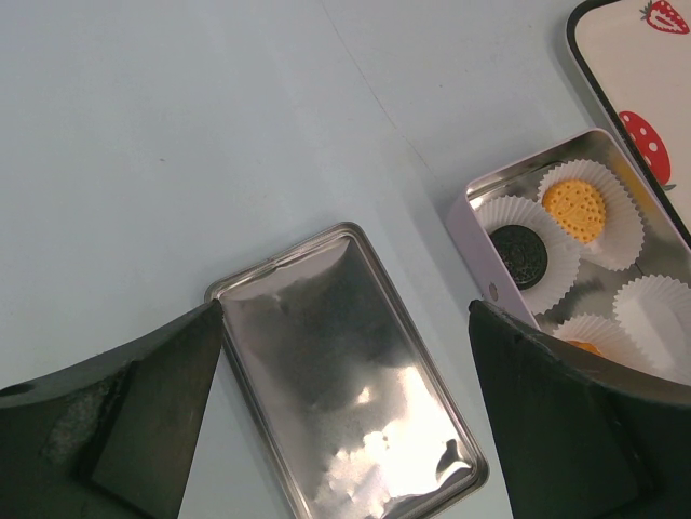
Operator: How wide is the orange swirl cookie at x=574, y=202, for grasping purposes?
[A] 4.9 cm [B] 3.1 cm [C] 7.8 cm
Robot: A
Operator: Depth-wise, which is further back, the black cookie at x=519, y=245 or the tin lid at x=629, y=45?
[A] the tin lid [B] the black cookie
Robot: A
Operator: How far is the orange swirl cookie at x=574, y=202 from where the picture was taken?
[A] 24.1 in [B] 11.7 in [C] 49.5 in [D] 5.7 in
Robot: B
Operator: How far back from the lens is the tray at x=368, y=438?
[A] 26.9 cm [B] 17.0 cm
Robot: A
